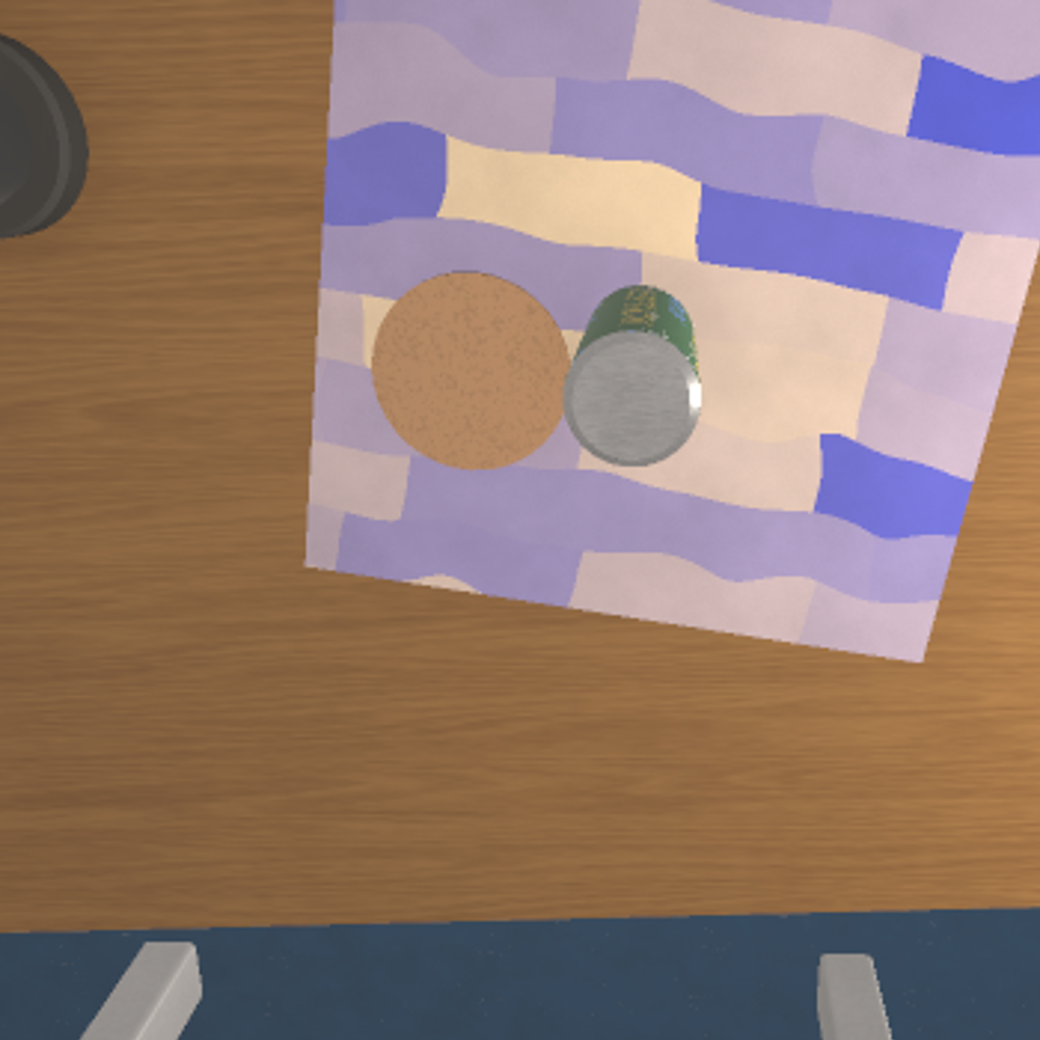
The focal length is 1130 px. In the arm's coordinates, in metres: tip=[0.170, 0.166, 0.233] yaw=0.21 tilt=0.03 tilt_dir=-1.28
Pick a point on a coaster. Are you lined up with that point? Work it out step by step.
Coaster: at (470, 369)
Spot straight below the gripper: (613, 427)
Offset right in the picture ≈ -0.076 m
Offset up in the picture ≈ -0.006 m (measured parallel to the ground, though from here the point appears above the landing spot)
Picture right, in the arm's axes = (cos(yaw), sin(yaw)) = (cos(0.21), sin(0.21)) = (0.978, 0.208)
Picture up, in the arm's axes = (-sin(yaw), cos(yaw)) = (-0.208, 0.978)
Move = offset right × picture right + offset up × picture up = -0.076 × (0.978, 0.208) + (-0.006) × (-0.208, 0.978) = (-0.073, -0.022) m
Goal = tip + move = (0.170, 0.166) + (-0.073, -0.022) = (0.097, 0.144) m
Distance to move = √((-0.073)² + (-0.022)²) = 0.076 m
Lined up (within 0.02 m)? 0.076 ≥ 0.02, so no
